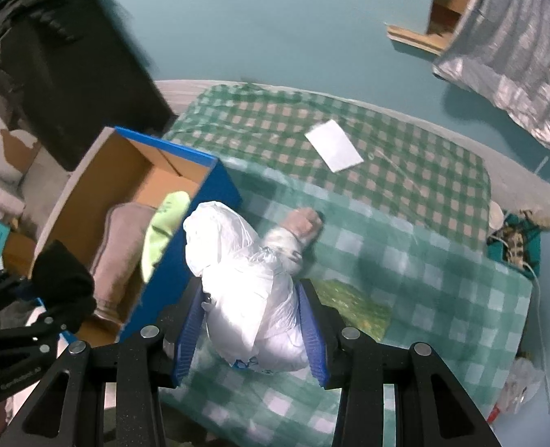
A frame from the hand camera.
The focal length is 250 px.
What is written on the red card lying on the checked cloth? The card on the checked cloth is white, not red, and no writing can be made out on it.
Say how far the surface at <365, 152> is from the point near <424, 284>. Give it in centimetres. 54.8 centimeters
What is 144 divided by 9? 16
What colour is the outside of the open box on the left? The outside of the box is blue.
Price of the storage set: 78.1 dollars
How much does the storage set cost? The storage set costs 78.1 dollars.
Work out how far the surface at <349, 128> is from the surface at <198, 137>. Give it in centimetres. 54.2 centimeters
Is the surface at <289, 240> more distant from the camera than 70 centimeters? no
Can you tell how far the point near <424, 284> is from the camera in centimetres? 29.6 centimeters
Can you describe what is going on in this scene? A black two-fingered gripper is at a white, crumpled plastic bundle above a surface covered with green checked cloth. To the left is an open box with folded cloths inside, and a small white card lies farther back on the cloth. Another dark gripper is partly visible at the left edge.
